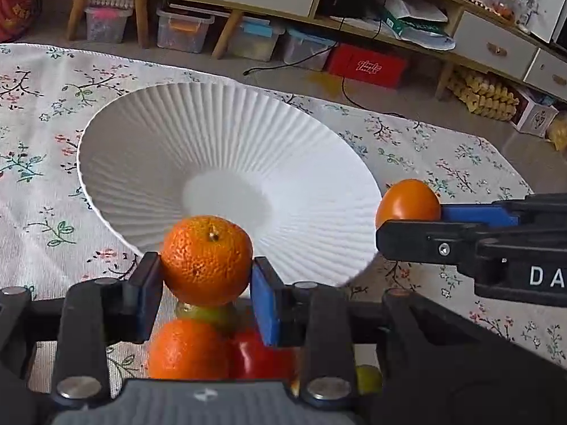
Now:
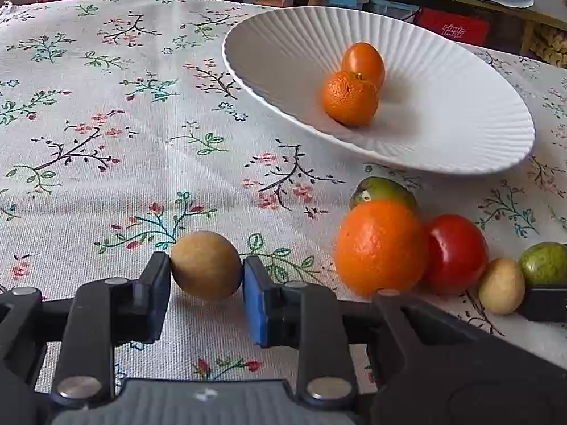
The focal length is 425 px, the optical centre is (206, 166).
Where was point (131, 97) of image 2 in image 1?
[0, 173]
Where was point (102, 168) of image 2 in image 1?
out of view
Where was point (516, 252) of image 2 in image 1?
hidden
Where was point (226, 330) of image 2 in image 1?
hidden
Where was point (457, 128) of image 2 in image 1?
[306, 225]
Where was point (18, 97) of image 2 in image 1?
out of view
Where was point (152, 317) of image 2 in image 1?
on the gripper
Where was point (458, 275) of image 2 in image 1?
hidden
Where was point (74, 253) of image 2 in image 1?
out of view
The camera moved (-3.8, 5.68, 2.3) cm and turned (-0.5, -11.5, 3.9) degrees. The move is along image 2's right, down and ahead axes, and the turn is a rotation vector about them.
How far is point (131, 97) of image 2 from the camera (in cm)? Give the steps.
Match in image 1: (0, 173)
Lens distortion: too large to triangulate
Depth by eye ≈ 27.7 cm
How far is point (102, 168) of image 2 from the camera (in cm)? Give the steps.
Match in image 1: out of view, so can't triangulate
Depth by eye ≈ 22.4 cm
